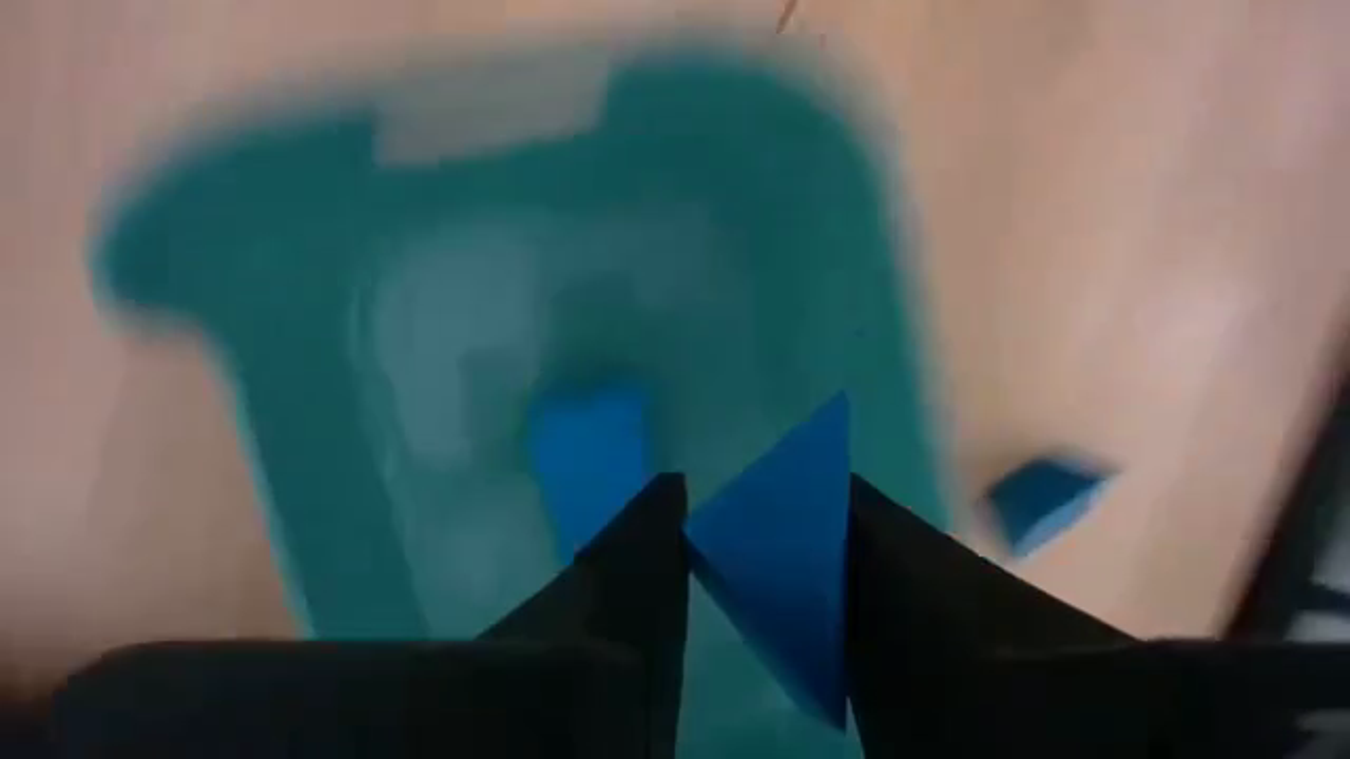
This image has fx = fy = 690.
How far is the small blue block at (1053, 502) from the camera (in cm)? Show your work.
Real span ≈ 3.0 cm
Opposite edges: (1028, 465), (1069, 526)
Span in the image = √((1069 - 1028)² + (526 - 465)²) = 73 px
Distance = focal length · real span / span in the image = 690 · 3.0 / 73 = 28.4 cm
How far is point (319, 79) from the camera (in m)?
0.220
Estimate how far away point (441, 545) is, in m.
0.231
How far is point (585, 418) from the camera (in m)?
0.219
